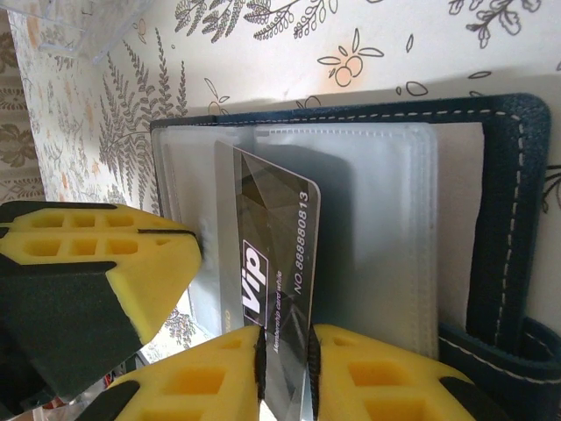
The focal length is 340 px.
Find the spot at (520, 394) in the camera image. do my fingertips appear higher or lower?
higher
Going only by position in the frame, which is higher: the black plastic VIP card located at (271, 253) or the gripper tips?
the black plastic VIP card located at (271, 253)
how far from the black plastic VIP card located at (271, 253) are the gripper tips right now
about 0.024 m
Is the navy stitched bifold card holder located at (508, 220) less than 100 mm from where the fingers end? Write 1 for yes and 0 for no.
1
